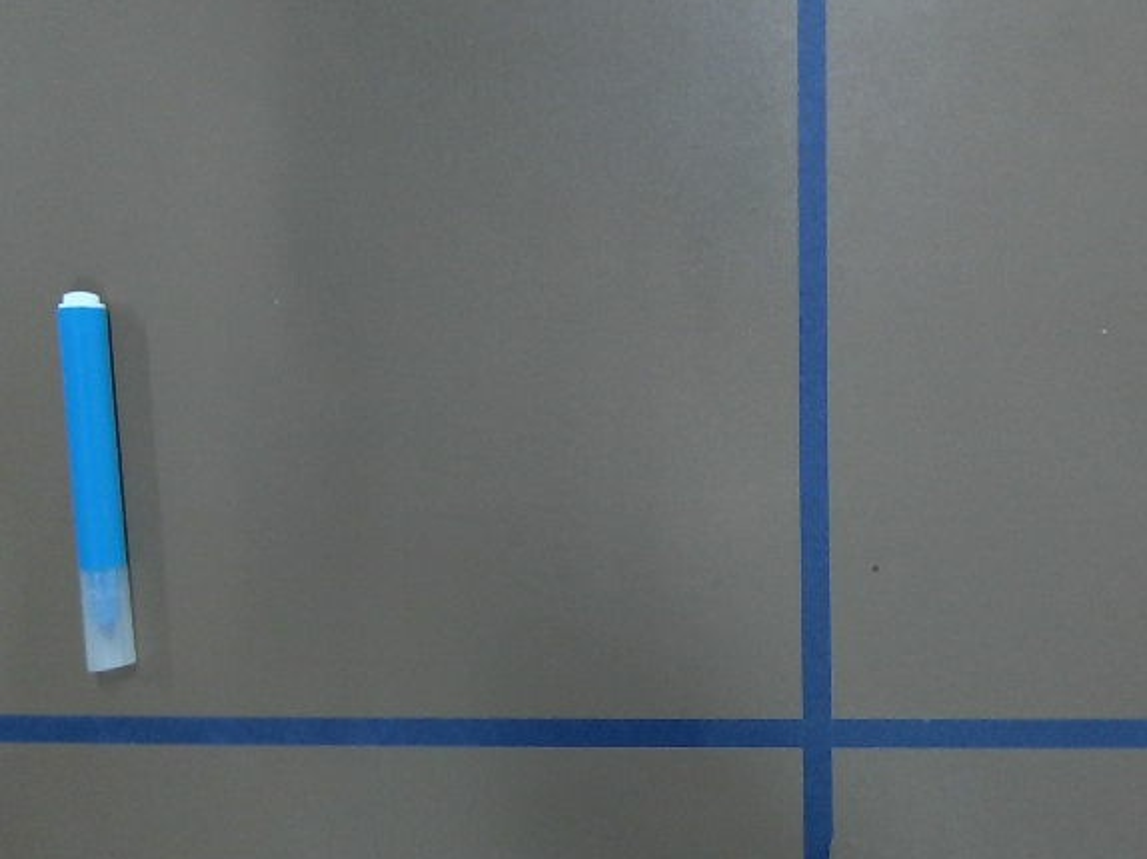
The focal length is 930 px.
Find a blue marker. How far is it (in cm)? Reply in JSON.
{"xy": [82, 314], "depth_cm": 32.7}
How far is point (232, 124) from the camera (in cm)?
33.9
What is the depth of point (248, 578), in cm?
33.3
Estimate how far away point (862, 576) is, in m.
0.323
